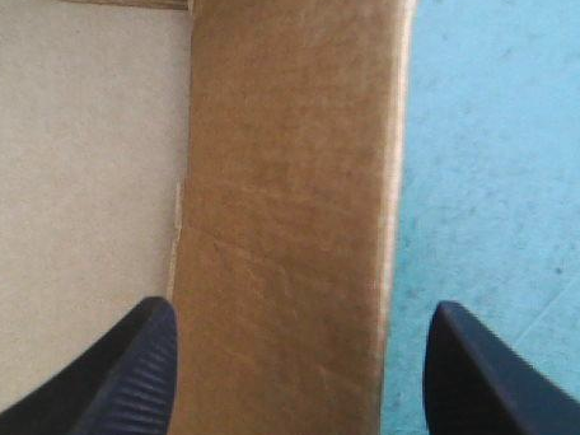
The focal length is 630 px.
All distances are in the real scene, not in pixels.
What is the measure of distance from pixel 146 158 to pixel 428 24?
0.352ft

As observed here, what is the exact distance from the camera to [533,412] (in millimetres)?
83

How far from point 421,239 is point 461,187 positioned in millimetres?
23

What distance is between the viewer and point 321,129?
128 mm

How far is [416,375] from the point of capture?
0.23 metres

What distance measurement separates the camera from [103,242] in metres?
0.23

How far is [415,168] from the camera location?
21.8cm

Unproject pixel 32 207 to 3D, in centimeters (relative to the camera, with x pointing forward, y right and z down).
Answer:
(22.4, -9.1, -0.4)

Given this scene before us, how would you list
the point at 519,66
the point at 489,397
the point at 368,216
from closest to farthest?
the point at 489,397
the point at 368,216
the point at 519,66

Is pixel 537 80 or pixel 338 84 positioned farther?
pixel 537 80

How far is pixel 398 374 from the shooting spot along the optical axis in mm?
228

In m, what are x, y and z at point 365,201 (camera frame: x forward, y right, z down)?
(0.115, 0.014, -0.003)

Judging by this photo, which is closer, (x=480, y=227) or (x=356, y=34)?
(x=356, y=34)

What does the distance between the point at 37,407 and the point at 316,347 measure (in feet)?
0.20

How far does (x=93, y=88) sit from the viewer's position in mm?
217

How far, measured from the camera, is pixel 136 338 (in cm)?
10.1

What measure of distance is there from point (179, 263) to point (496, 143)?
115 millimetres

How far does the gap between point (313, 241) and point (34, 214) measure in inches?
5.25

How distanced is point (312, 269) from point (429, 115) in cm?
10.5

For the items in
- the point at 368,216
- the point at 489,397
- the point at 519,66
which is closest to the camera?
the point at 489,397

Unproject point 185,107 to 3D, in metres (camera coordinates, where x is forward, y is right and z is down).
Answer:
(0.217, -0.036, -0.038)

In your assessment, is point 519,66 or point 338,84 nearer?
point 338,84

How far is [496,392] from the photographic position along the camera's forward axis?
3.46 inches
